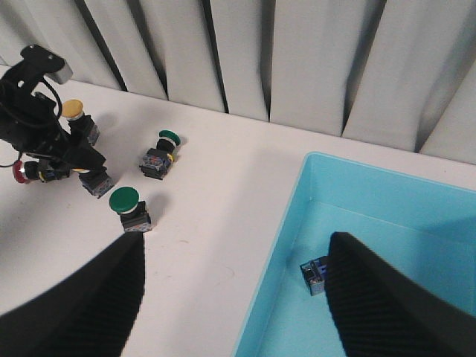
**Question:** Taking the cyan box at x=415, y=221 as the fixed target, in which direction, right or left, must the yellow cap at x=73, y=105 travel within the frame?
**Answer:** right

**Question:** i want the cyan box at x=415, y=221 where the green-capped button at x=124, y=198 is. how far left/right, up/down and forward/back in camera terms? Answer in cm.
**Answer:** left: 38.5 / up: 3.0 / back: 0.7

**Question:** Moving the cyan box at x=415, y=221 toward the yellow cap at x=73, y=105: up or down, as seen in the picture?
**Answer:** up

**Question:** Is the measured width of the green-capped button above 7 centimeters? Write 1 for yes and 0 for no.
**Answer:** 0

